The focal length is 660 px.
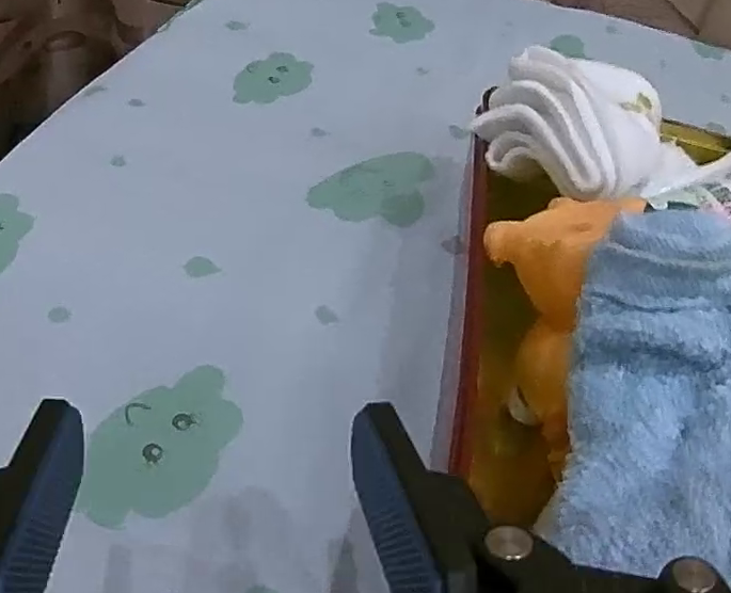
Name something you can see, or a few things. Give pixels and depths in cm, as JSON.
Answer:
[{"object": "orange toy", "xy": [547, 250], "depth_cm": 18.0}, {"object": "tin", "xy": [498, 453], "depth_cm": 20.7}, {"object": "blue towel", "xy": [692, 388], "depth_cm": 14.7}]

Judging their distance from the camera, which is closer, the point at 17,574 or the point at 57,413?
the point at 17,574

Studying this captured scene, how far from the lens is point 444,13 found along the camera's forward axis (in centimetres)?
45.8

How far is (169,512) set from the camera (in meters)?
0.180

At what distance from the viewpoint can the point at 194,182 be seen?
0.289 meters

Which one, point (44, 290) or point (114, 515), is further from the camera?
point (44, 290)

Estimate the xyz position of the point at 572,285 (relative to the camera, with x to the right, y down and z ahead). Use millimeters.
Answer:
(58, -2, 178)

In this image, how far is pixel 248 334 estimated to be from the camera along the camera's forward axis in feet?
0.757

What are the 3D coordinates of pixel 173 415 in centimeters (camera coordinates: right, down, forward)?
(-6.1, 3.9, 20.4)

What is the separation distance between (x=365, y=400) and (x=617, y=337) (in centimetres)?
9.3

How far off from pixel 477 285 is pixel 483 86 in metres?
0.230

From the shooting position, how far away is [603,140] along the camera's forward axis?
0.210 meters

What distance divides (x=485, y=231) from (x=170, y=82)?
23.4 centimetres

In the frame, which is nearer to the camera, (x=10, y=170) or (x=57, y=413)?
(x=57, y=413)

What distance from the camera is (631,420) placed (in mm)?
147

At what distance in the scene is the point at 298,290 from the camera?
0.248 metres

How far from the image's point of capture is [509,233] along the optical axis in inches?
7.68

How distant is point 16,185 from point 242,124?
0.120 metres
